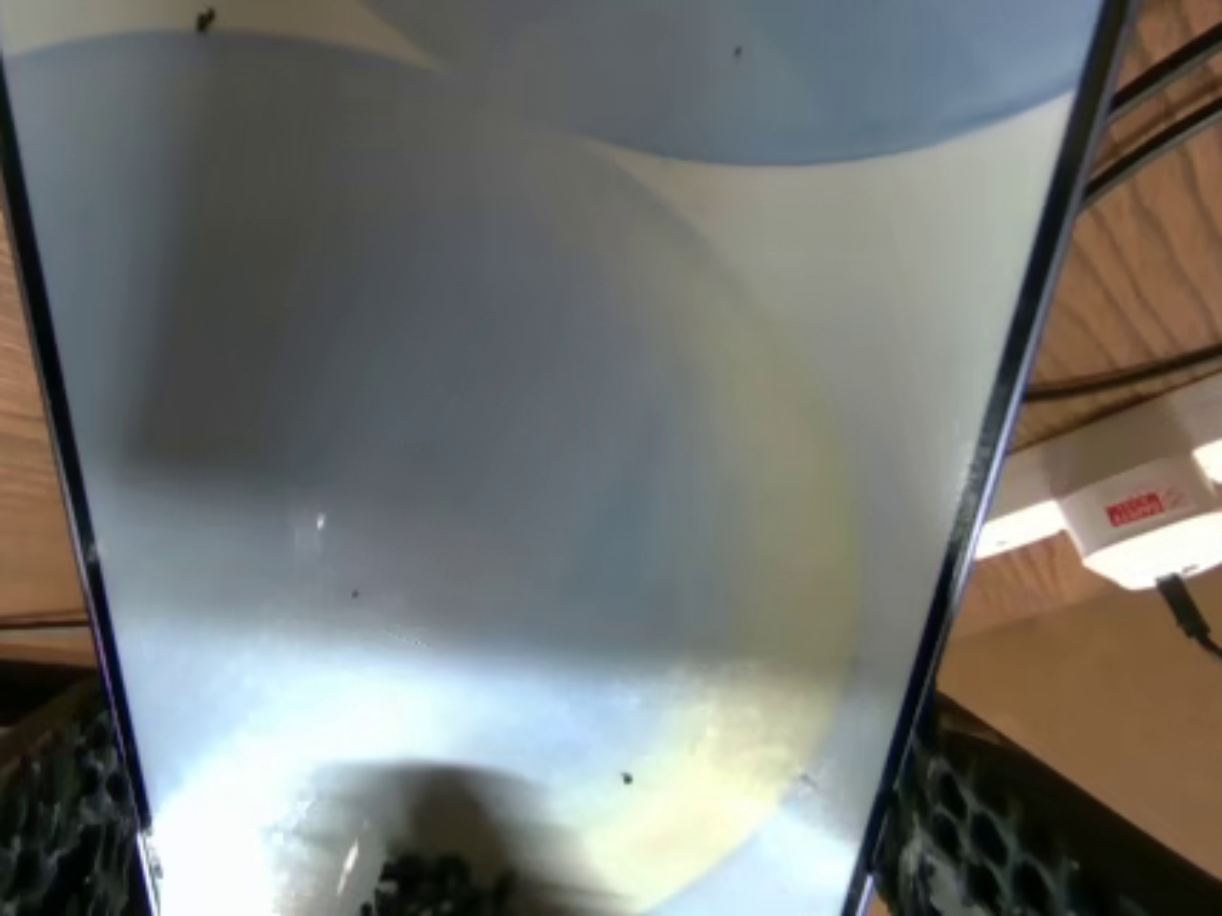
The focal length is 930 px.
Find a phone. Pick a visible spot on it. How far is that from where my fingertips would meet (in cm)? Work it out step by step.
Where the fingertips would meet: at (517, 731), depth ≈ 9.5 cm
Phone: at (539, 187), depth ≈ 6.3 cm
Ahead = object depth − fingertip depth = 6.3 − 9.5 = -3.2 cm
Right of the fingertips ≈ 0.2 cm
Down from the fingertips ≈ -4.8 cm
Straight-line distance = √(ahead² + right² + down²) = √((-3.2)² + 0.2² + (-4.8)²) = 5.8 cm
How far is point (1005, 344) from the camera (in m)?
0.066
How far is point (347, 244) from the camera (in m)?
0.065
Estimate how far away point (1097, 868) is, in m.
0.061
